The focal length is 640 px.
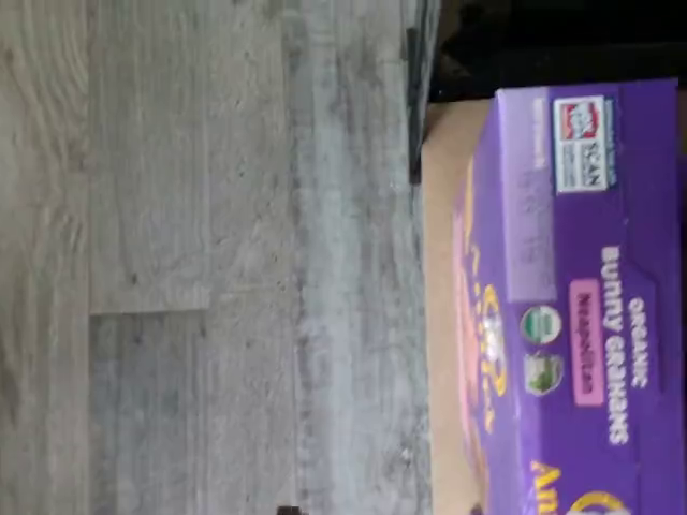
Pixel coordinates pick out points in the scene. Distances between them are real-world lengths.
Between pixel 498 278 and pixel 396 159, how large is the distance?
279mm

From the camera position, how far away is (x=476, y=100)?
37.7 cm

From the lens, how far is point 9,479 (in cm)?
44.5

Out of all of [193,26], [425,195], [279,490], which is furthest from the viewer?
[193,26]

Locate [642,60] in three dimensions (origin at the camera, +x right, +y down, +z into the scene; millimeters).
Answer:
(141, -101, 317)

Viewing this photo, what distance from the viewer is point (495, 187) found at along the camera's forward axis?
0.610 ft

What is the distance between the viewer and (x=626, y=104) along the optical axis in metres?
0.172

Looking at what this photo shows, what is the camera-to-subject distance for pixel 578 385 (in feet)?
0.547

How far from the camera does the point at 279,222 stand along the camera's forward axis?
17.83 inches

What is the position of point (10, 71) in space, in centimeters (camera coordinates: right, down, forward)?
(-24.8, -14.3, 47.2)

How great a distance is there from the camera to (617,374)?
0.546ft

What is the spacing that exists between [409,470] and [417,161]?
20.5cm

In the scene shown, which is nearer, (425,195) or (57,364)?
(425,195)

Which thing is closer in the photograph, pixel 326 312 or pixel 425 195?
pixel 425 195

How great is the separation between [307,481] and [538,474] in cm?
29.5

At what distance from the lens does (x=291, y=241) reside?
0.451 metres

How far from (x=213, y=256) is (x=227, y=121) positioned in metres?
0.097

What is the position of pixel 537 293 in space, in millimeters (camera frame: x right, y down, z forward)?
(49, 6, 170)

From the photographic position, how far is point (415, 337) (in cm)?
44.2

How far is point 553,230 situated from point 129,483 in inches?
14.65

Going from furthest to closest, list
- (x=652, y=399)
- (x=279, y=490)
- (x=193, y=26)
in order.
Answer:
1. (x=193, y=26)
2. (x=279, y=490)
3. (x=652, y=399)

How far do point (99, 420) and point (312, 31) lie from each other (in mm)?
309
